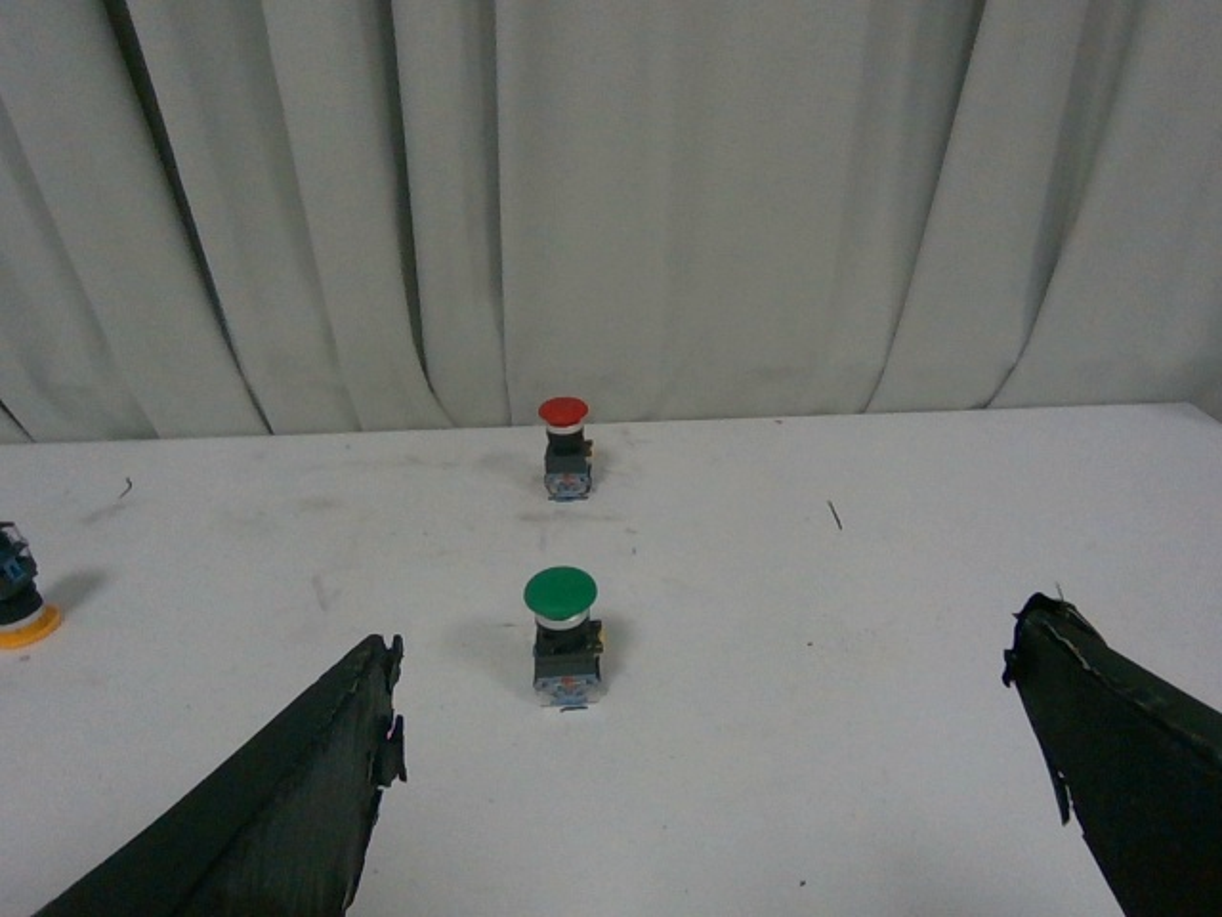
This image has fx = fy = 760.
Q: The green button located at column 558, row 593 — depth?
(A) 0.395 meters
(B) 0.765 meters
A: A
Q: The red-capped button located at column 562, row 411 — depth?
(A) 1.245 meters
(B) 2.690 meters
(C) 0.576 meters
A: C
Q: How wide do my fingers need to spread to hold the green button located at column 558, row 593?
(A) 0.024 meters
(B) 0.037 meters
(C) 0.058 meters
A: B
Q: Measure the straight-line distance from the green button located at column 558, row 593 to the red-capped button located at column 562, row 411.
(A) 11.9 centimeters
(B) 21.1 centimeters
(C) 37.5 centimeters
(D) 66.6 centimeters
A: B
